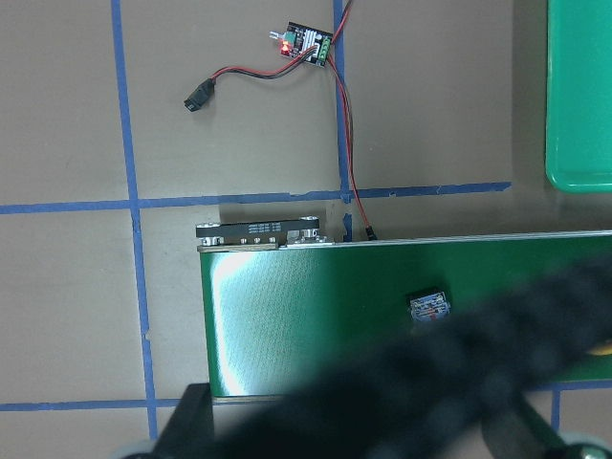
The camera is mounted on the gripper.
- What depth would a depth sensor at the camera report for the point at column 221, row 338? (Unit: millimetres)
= 447
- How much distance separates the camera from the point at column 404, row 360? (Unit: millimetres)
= 194
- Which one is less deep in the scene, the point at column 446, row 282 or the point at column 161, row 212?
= point at column 446, row 282
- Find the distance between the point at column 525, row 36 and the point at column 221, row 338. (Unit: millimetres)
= 455
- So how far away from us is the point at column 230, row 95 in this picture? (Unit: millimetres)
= 490
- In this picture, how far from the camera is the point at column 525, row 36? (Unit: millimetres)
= 480
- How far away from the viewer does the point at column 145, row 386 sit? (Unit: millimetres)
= 528
